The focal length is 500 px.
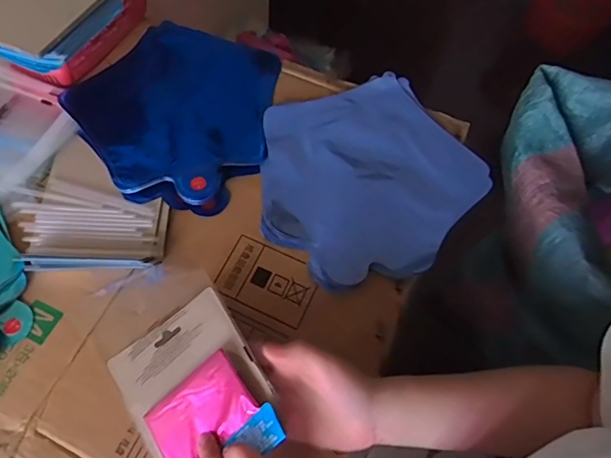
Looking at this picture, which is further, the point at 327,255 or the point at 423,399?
the point at 327,255

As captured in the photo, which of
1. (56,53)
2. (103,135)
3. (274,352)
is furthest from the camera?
(103,135)

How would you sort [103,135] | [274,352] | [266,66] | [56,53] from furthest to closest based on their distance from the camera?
[266,66]
[103,135]
[56,53]
[274,352]

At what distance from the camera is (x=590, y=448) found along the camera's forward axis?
29.5 centimetres

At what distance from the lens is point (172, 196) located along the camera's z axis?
50.7 centimetres

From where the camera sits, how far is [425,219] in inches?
21.15

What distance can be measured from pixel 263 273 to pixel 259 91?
0.777 feet

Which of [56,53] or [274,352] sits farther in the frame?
[56,53]

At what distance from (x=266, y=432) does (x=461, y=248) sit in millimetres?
541

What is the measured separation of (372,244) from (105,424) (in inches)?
11.67

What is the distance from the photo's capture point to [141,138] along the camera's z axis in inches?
21.26

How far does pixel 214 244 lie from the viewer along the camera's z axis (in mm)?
497

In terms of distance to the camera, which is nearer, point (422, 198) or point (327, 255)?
point (327, 255)

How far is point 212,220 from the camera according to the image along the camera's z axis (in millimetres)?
508

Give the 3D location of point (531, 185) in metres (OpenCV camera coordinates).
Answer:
(0.255, -0.049, 0.588)

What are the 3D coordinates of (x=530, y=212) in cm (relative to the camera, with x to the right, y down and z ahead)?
(25.5, -1.9, 58.8)

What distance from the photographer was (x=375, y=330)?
18.81 inches

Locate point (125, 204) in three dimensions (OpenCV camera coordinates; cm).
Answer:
(-18.4, -2.5, 49.6)

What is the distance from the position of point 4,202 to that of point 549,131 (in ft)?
2.03

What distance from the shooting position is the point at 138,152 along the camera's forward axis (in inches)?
20.78

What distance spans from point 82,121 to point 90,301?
0.22m

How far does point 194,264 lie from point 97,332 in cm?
10.8

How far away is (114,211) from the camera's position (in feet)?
1.62
